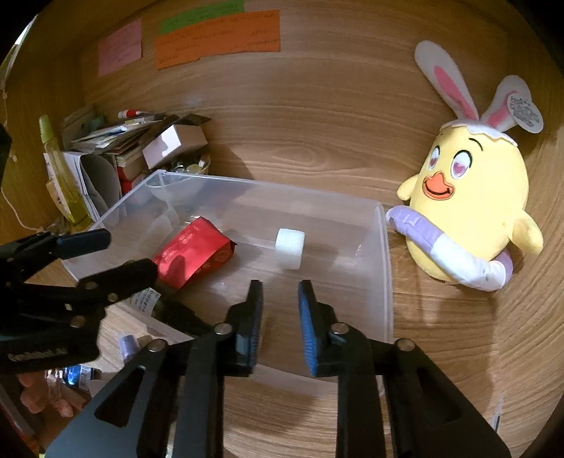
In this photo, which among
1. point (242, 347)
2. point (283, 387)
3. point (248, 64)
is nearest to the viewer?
point (242, 347)

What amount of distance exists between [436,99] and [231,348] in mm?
326

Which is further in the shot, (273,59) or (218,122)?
(218,122)

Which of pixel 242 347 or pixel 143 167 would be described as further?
pixel 143 167

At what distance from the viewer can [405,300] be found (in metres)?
0.191

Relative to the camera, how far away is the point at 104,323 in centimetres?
16.3

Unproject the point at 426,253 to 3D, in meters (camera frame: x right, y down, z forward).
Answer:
(0.129, 0.016, 0.157)

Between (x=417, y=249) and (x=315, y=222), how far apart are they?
0.364 feet

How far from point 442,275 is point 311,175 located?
224mm

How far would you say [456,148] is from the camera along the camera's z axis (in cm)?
14.1

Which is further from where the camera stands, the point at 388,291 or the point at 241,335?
the point at 388,291

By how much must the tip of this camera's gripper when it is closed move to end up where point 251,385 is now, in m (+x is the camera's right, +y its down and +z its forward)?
(-0.021, 0.081, 0.009)

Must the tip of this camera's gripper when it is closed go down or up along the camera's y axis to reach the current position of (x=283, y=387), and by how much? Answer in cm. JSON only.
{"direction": "down", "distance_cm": 8.1}

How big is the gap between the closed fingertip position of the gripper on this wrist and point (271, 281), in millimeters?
86

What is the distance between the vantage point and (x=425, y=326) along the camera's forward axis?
166 mm

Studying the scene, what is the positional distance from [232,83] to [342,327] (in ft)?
1.016

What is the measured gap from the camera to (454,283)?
191 mm

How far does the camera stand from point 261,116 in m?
0.271

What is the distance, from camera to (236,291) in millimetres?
204

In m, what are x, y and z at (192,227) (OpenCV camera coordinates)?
(-0.093, -0.008, 0.226)

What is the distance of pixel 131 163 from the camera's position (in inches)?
10.17

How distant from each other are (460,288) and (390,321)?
0.185 meters

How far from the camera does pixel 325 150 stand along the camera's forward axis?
0.924 ft

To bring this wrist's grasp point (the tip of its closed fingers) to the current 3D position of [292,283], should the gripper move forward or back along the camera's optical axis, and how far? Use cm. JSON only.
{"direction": "forward", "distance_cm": 8.3}

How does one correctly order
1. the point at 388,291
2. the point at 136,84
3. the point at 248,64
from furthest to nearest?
the point at 136,84, the point at 248,64, the point at 388,291

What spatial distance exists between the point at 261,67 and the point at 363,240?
250 millimetres

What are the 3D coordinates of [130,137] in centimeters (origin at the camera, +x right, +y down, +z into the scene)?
(-20.6, -13.5, 23.0)
